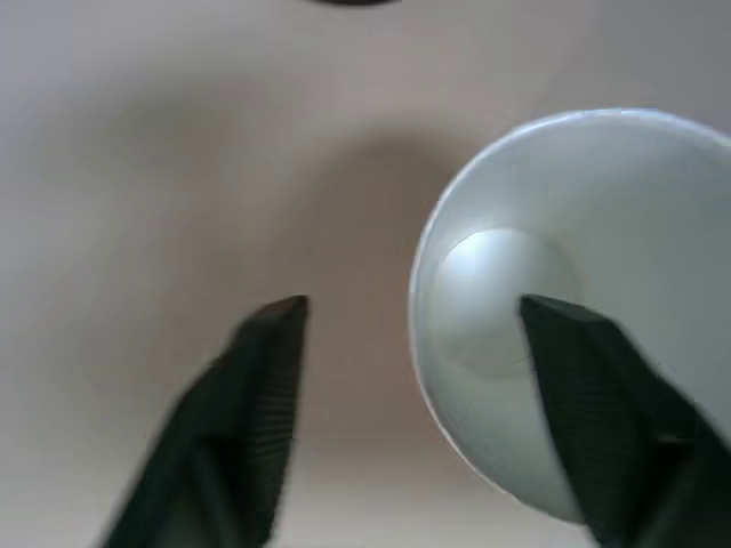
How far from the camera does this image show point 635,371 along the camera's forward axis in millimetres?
68

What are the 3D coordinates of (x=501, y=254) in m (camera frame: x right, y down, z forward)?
(0.049, -0.008, 0.161)

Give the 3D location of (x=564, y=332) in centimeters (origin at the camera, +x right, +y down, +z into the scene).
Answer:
(3.7, 1.1, 8.3)

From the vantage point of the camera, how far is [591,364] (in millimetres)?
73

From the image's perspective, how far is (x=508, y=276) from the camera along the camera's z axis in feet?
0.530

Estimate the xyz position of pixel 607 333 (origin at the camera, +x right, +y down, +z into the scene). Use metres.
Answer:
(0.040, 0.010, 0.075)

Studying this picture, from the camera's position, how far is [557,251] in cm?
16.0

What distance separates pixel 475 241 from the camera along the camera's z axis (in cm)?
16.1

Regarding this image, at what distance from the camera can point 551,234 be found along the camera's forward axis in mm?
157

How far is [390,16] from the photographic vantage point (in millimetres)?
173

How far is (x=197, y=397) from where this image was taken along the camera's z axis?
0.070m

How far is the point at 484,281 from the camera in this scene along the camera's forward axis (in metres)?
0.160
